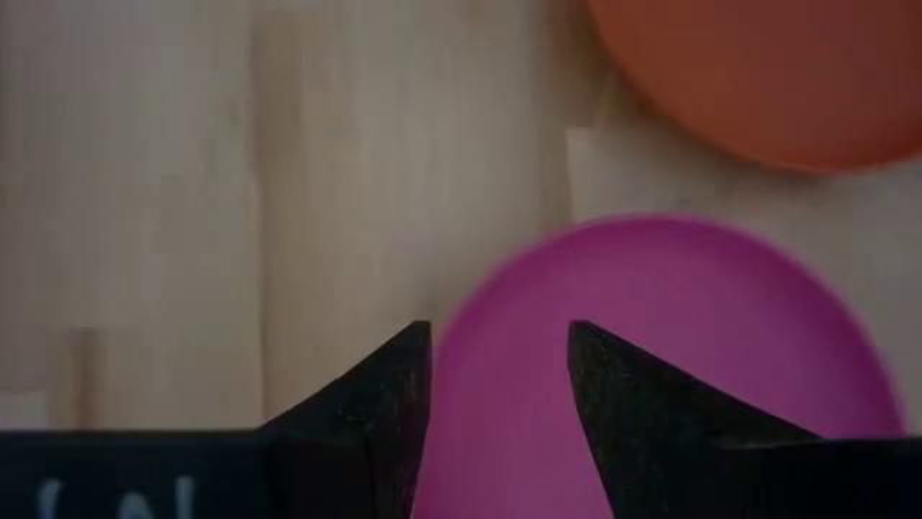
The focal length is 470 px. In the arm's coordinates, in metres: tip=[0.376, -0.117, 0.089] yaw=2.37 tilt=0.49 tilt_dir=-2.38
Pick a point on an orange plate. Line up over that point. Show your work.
Orange plate: at (785, 77)
Where the gripper would land: (485, 339)
Offset right in the image ~ 0.138 m
Offset up in the image ~ 0.118 m
Image right, in the arm's axes = (cos(yaw), sin(yaw)) = (cos(2.37), sin(2.37)) = (-0.717, 0.697)
Image up, in the arm's axes = (-sin(yaw), cos(yaw)) = (-0.697, -0.717)
Move = offset right * image right + offset up * image up = 0.138 * (-0.717, 0.697) + 0.118 * (-0.697, -0.717) = (-0.181, 0.012) m
Goal = tip + move = (0.376, -0.117) + (-0.181, 0.012) = (0.195, -0.105) m
Distance to move = sqrt((-0.181)**2 + 0.012**2) = 0.181 m
Lined up to begin with (within 0.02 m)? 0.181 >= 0.02, so no
